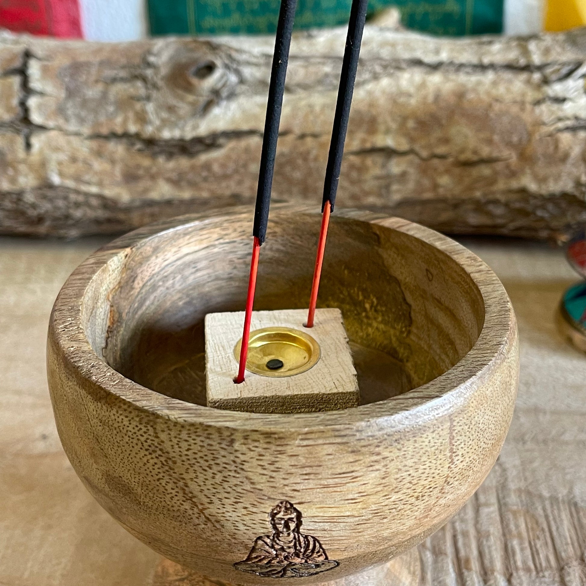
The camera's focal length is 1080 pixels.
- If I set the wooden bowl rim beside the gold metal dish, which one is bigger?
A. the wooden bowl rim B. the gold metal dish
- A
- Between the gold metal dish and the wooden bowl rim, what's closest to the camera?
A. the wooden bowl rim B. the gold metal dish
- A
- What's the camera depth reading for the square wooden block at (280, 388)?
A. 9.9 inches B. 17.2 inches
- A
